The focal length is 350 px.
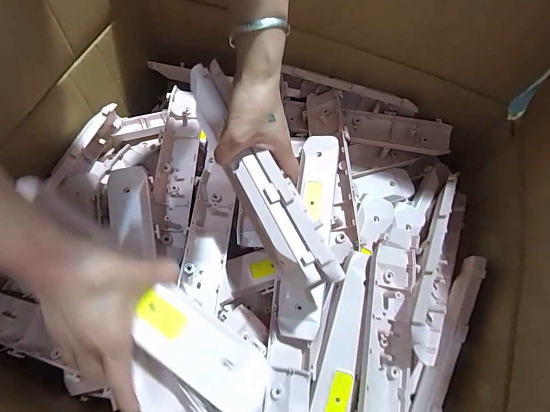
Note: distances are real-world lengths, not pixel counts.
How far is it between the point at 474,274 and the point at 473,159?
169 mm

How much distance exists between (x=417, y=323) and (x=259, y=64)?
29.9 centimetres

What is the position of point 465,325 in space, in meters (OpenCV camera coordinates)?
(0.212, 0.134, 0.398)

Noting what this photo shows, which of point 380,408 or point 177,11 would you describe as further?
point 177,11

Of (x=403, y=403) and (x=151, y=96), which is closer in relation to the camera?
(x=403, y=403)

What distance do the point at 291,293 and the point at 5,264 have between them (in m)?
0.29

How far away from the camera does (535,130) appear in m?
0.43

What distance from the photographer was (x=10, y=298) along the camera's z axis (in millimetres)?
431

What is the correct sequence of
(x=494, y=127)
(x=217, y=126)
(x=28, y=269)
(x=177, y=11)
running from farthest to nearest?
(x=177, y=11)
(x=494, y=127)
(x=217, y=126)
(x=28, y=269)

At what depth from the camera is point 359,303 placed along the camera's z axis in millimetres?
422

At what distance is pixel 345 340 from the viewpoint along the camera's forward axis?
41.2 centimetres

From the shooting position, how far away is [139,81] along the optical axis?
2.096 feet

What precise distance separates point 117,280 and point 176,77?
45.6 cm

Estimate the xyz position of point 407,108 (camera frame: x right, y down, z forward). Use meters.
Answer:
(0.198, -0.147, 0.531)

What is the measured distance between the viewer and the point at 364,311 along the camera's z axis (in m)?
0.41

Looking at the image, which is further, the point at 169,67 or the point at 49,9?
the point at 169,67

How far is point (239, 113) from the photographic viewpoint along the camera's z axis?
324mm

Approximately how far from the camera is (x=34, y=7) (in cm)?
36.1

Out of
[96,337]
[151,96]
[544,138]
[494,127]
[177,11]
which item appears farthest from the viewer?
[151,96]

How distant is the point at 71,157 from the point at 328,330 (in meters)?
0.41

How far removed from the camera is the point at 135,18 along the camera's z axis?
21.55 inches

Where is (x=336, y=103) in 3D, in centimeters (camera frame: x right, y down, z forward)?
(9.3, -15.5, 52.9)

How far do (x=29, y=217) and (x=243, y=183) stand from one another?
0.616 ft
